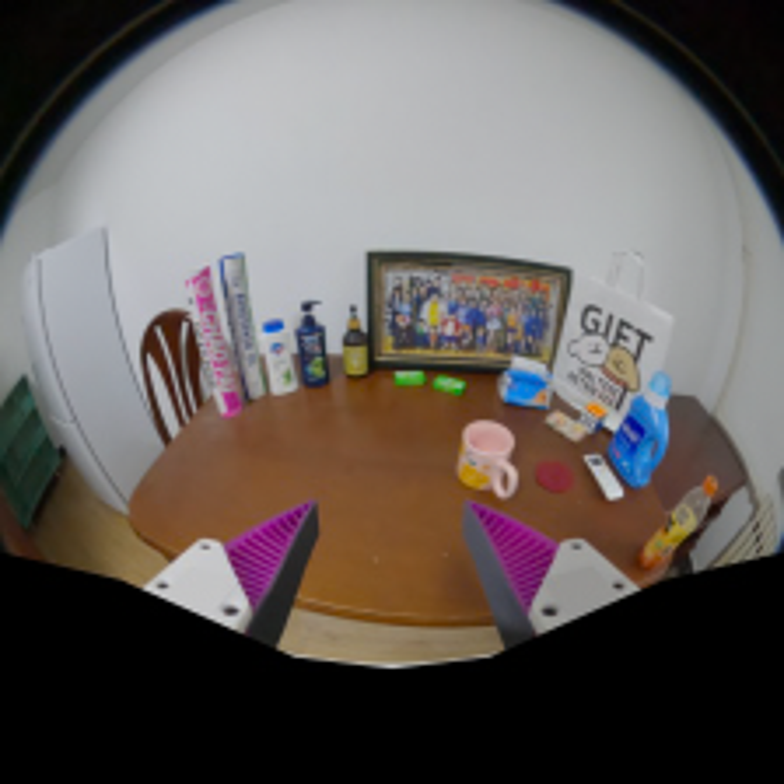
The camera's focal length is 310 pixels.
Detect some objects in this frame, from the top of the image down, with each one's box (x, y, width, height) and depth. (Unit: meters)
1. white gift bag: [553, 252, 123, 178], 0.619 m
2. framed group photo: [368, 252, 202, 119], 0.867 m
3. dark blue pump bottle: [294, 301, 35, 87], 0.774 m
4. brown glass bottle: [343, 304, 25, 74], 0.828 m
5. white lotion bottle: [259, 318, 39, 78], 0.730 m
6. blue tissue pack: [497, 357, 56, 53], 0.770 m
7. blue detergent bottle: [609, 371, 63, 115], 0.479 m
8. small green box: [434, 374, 32, 22], 0.830 m
9. pink mug: [458, 420, 60, 80], 0.498 m
10. white remote control: [584, 455, 39, 45], 0.486 m
11. red round coaster: [536, 462, 38, 32], 0.555 m

